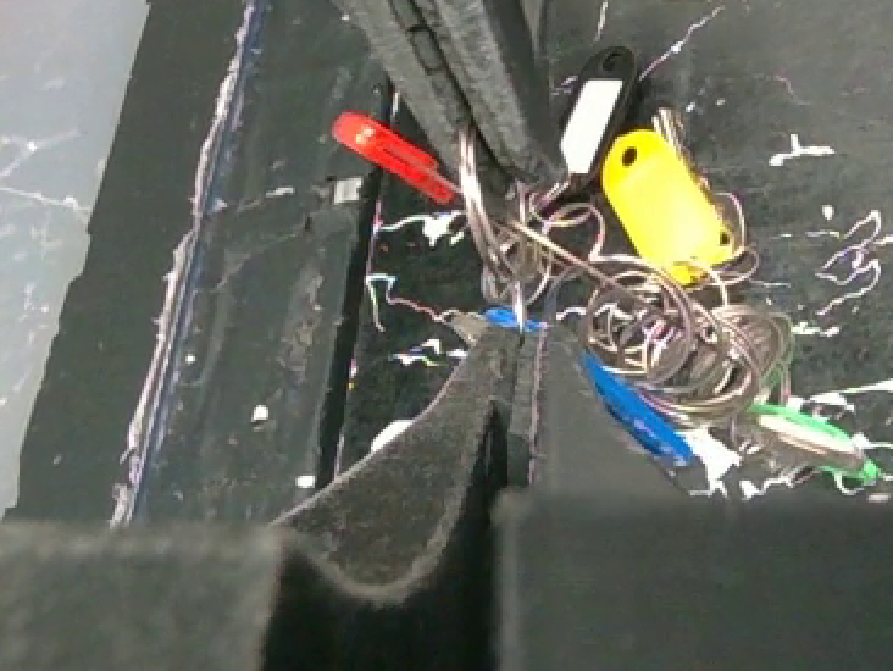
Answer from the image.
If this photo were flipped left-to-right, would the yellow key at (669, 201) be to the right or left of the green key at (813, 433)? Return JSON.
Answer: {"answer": "right"}
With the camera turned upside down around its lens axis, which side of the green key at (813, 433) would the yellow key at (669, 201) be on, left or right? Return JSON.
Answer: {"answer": "right"}
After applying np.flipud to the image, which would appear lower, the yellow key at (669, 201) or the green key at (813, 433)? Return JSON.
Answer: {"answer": "the yellow key"}
